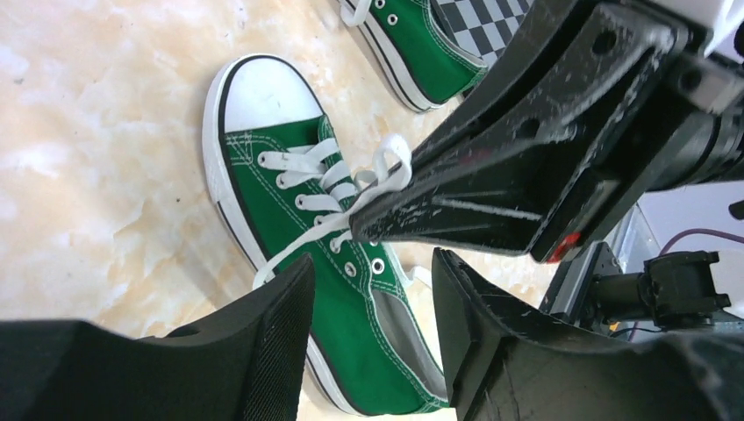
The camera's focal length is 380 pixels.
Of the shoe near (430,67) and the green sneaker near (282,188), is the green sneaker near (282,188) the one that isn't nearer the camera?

no

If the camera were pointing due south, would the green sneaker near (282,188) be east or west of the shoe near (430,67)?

east

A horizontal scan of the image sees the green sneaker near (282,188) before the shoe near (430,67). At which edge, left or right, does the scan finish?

right

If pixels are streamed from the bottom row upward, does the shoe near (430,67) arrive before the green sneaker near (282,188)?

no

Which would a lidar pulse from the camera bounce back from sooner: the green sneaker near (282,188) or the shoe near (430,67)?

the green sneaker

